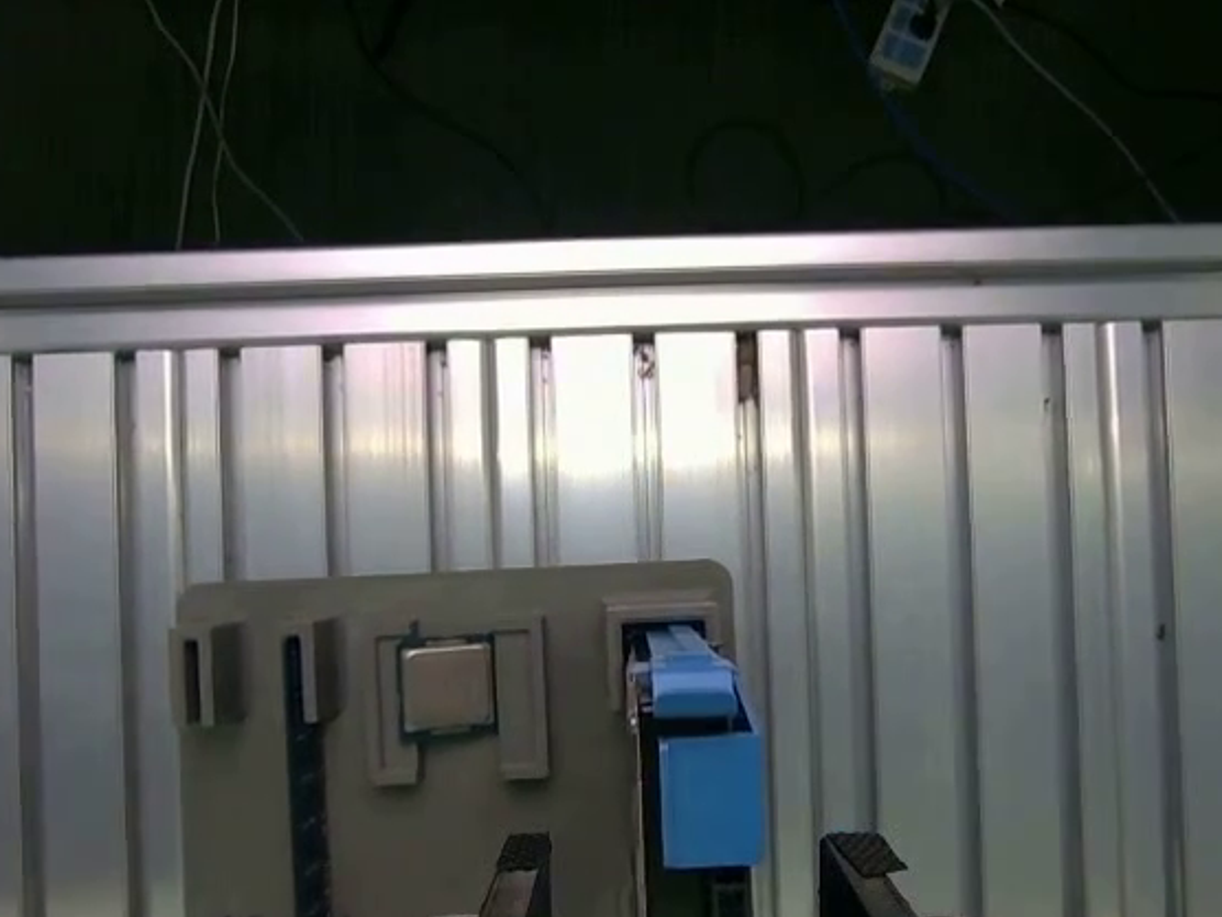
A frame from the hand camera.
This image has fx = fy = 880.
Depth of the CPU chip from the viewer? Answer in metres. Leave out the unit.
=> 0.315
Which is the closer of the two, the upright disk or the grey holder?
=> upright disk
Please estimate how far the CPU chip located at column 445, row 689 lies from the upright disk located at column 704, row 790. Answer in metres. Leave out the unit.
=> 0.163
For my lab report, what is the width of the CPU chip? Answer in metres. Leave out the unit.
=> 0.033
